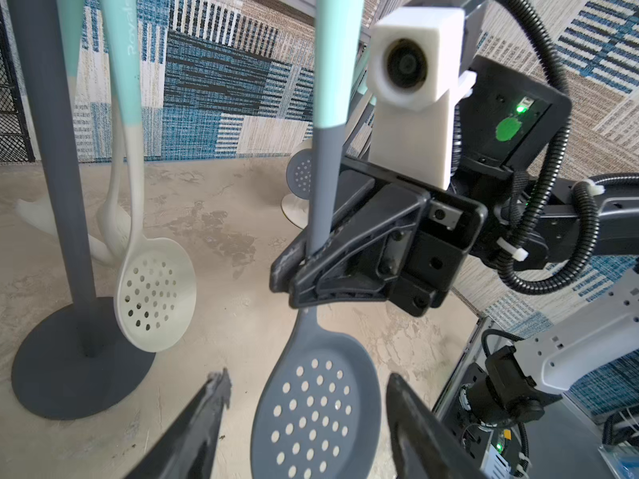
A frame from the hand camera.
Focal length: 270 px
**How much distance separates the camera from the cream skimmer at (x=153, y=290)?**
25.9 cm.

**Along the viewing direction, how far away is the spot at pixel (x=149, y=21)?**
44.5 cm.

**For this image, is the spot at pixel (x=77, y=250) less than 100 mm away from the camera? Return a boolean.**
False

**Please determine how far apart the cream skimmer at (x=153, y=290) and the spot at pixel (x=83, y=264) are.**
6.2 cm.

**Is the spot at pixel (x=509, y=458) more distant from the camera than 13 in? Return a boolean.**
True

